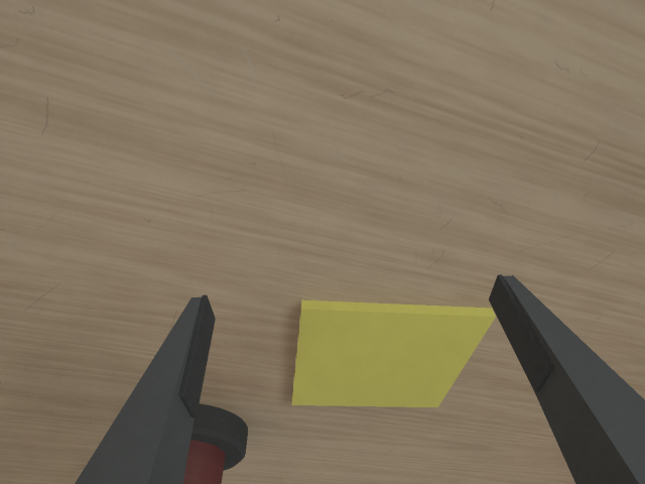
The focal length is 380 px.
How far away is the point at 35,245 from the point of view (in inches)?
7.04

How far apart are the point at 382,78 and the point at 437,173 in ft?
0.156

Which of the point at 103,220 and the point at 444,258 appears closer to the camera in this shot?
the point at 103,220

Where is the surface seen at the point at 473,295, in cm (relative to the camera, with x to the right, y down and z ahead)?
(8.4, 3.0, 21.3)

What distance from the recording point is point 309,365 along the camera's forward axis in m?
0.243

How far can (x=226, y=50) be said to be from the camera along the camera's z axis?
0.126 m

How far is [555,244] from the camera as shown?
18.9 centimetres

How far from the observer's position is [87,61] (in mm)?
127

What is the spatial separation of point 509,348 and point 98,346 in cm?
25.8

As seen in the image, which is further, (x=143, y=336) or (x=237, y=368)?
(x=237, y=368)

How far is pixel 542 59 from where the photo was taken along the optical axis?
13.1 cm

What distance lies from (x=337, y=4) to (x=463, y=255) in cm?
12.7

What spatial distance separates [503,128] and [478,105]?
0.015 meters

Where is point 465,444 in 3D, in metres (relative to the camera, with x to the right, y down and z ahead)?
(0.130, 0.185, 0.351)

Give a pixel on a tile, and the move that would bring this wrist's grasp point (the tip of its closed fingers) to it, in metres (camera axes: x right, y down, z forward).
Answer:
(383,352), offset (0.028, 0.051, 0.117)

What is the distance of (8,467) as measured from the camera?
0.352 meters

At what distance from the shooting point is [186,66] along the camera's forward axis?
0.423 ft

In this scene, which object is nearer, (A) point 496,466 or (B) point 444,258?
(B) point 444,258
